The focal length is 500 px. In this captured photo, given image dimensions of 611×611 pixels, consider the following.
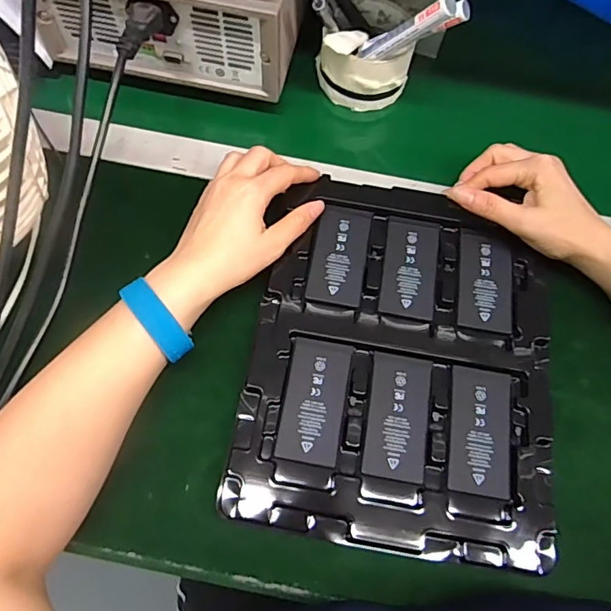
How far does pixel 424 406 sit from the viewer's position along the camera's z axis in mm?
355

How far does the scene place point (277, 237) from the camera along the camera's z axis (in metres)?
0.37

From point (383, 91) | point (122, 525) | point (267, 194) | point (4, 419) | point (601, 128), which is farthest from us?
point (601, 128)

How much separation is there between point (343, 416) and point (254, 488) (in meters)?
0.08

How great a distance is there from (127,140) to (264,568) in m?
0.36

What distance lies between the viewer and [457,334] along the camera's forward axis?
378mm

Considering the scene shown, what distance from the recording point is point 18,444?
0.28m

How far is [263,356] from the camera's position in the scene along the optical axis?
0.36 metres

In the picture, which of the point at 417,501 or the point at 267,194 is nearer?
the point at 417,501

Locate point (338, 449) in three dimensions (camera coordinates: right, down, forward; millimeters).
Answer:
(23, 99, 342)

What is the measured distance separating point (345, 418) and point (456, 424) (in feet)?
0.26

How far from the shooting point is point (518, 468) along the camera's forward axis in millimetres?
342

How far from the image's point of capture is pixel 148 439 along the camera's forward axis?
0.34m

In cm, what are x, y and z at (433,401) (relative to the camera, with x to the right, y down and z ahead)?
(9.2, 6.9, 35.7)

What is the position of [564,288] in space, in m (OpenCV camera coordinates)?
(0.205, -0.014, 0.394)

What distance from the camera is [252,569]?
1.051ft

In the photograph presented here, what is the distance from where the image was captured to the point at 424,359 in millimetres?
372

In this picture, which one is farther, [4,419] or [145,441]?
[145,441]

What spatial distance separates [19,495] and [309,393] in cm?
18.5

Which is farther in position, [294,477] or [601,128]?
[601,128]

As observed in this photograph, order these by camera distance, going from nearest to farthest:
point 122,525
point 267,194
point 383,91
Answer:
1. point 122,525
2. point 267,194
3. point 383,91

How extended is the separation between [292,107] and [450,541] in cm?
41.2

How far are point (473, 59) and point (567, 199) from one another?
0.31 m
